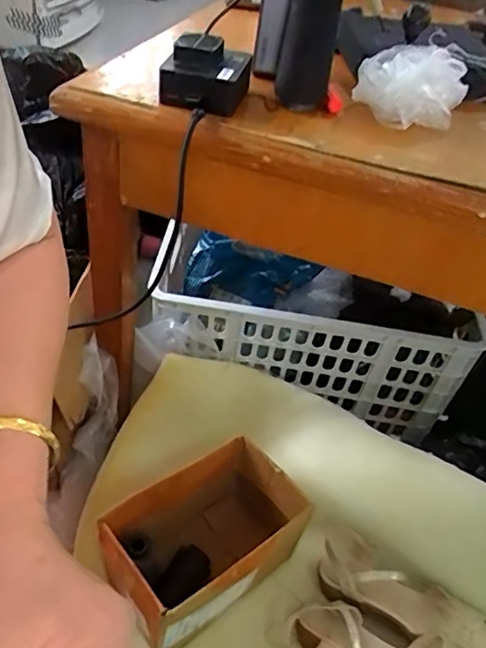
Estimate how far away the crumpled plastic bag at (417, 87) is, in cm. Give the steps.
Endpoints: (351, 91), (467, 91)
True size ≈ 10.8 cm
Size in the image = 467 - 351 = 116 px
Focal length ≈ 550 px
Distance from the camera = focal length × true size / size in the image = 550 × 10.8 / 116 = 51.2 cm
